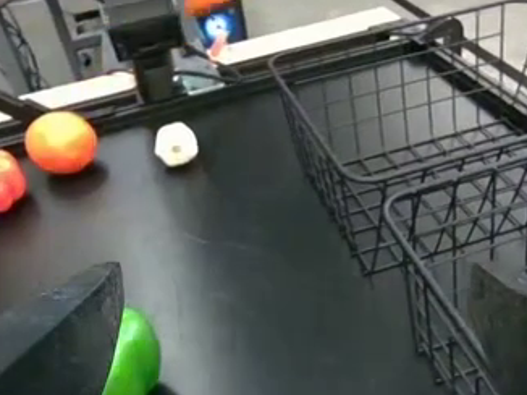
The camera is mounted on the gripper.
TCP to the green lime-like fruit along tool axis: 6.7 inches
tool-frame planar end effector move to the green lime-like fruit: left 3.5 inches, down 6.2 inches
